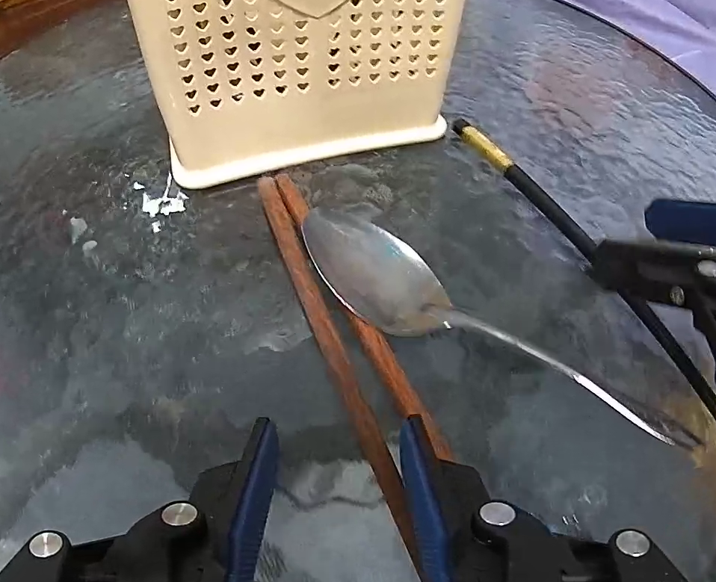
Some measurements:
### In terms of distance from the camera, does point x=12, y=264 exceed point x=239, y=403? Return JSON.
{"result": true}

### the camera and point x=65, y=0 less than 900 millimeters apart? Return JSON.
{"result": true}

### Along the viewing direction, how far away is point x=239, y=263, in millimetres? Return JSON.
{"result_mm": 169}

